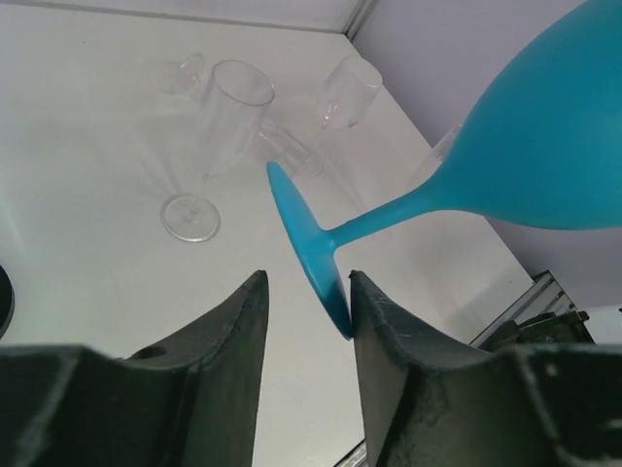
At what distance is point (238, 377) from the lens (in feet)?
0.289

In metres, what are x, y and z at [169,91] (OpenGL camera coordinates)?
(-0.214, 0.211, -0.557)

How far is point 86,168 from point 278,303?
0.274m

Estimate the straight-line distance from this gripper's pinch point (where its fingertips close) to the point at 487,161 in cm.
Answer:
7.8

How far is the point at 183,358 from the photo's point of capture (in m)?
0.069

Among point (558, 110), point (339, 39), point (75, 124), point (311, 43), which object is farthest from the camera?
point (339, 39)

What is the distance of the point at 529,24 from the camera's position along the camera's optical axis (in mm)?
661

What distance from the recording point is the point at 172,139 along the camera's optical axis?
513 mm

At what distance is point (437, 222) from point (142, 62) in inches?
21.70

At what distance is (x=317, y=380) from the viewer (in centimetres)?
42.8

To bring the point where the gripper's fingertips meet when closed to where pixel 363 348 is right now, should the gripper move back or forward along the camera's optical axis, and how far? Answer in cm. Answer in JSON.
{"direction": "back", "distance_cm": 4.2}

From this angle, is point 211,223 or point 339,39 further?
point 339,39

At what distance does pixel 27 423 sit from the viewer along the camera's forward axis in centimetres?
3.1

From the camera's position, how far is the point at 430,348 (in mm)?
75

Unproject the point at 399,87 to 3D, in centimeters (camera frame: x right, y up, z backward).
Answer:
(20.1, 34.3, -87.9)

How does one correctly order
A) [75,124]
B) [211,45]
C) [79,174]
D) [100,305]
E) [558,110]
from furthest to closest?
[211,45] > [75,124] > [79,174] > [100,305] > [558,110]

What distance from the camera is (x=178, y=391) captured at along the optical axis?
0.050 metres

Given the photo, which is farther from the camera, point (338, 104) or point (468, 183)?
point (338, 104)

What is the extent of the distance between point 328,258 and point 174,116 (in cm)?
48.8

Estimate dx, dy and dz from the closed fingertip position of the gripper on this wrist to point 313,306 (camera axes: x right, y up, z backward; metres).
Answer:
(0.002, -0.073, -0.328)

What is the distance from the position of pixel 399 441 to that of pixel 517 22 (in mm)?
814

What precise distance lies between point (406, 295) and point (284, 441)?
27.3cm

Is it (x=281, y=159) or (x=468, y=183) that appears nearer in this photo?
(x=468, y=183)

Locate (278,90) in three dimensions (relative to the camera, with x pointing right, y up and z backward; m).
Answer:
(-0.064, 0.256, -0.676)

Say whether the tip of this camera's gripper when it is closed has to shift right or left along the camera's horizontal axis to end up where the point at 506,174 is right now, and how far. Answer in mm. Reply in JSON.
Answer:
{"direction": "right", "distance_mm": 67}

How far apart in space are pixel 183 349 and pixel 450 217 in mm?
698

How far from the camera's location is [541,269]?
29.91 inches
